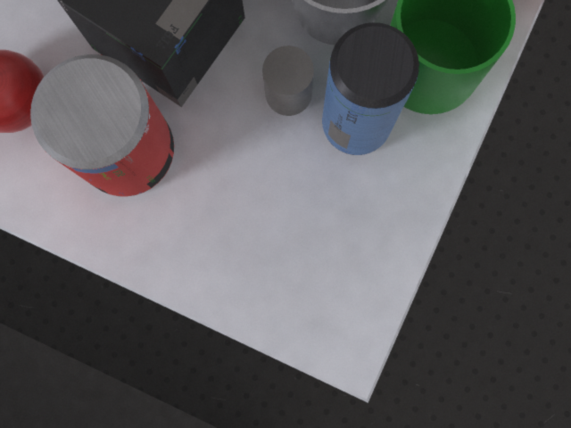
Camera-wise, the cylinder at [288, 79] or the point at [347, 51], which is closer?
Answer: The point at [347, 51] is the nearer one.
what is distance of the point at [442, 318] to the camera
Measure in millimeters.
Answer: 1268 mm.
the can at [103, 125] vs the point at [129, 382], which is further away
Answer: My answer is the point at [129, 382].
What's the distance between the point at [441, 74] and the can at [103, 125] in millimeters?
Answer: The distance is about 218 mm.
How far away from the viewer does the point at [441, 74] sit in millimeters?
Answer: Looks like 490 mm.
what depth is the point at [119, 3] at
Measure in millimeters.
Answer: I'd say 498 mm.
Which has the lower depth value, the point at [413, 267] or the point at [118, 80]?
Answer: Pretty sure it's the point at [118, 80].
